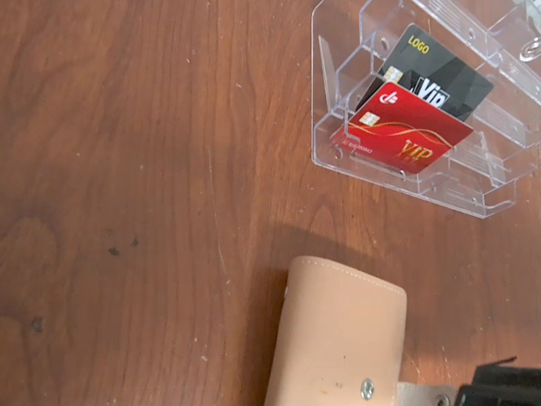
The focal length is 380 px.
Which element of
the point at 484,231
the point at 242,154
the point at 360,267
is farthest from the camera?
the point at 484,231

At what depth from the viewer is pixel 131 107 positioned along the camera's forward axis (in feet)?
0.617

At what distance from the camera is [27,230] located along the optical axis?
160 mm

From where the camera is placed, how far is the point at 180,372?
170mm

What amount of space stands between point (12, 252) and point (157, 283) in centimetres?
5.0

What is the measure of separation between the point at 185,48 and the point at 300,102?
0.231 ft

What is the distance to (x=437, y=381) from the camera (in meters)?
0.245

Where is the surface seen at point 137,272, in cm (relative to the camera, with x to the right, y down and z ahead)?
(-5.3, 2.8, 17.2)

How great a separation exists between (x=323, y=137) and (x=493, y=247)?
20.8 cm

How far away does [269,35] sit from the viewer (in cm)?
23.8

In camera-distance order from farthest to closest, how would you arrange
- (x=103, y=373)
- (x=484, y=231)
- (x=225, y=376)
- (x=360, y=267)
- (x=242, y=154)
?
(x=484, y=231), (x=360, y=267), (x=242, y=154), (x=225, y=376), (x=103, y=373)

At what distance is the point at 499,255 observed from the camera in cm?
32.4

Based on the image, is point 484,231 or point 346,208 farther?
point 484,231

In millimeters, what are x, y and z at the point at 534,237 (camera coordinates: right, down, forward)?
(292, 35, 371)

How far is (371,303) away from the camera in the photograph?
0.194m

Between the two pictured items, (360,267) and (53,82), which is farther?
(360,267)

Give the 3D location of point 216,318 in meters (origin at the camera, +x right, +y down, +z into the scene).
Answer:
(-0.023, 0.051, 0.182)

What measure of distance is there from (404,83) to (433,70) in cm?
2.0

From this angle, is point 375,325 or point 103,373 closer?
point 103,373

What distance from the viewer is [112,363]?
0.524ft

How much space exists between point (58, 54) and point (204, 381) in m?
0.144

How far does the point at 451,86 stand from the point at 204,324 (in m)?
0.191

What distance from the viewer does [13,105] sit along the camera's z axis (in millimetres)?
168
